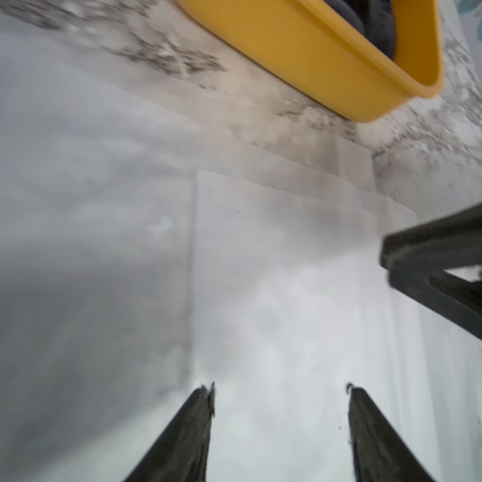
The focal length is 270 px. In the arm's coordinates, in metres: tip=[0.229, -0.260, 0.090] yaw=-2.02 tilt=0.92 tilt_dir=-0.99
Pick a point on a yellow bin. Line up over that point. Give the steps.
Yellow bin: at (294, 35)
Going straight down, the gripper lands at: (202, 371)
Error right in the image ≈ 0.029 m
Error up in the image ≈ 0.200 m
Image right, in the arm's axes = (cos(yaw), sin(yaw)) = (cos(-2.02), sin(-2.02)) = (-0.434, -0.901)
Image up, in the arm's axes = (-sin(yaw), cos(yaw)) = (0.901, -0.434)
Move = error right × image right + error up × image up = 0.029 × (-0.434, -0.901) + 0.200 × (0.901, -0.434) = (0.168, -0.113) m
Target = tip + move = (0.229, -0.260) + (0.168, -0.113) = (0.397, -0.373) m
Distance to move = √(0.168² + (-0.113)²) = 0.202 m
Lined up before moving (within 0.02 m)? 0.202 ≥ 0.02, so no
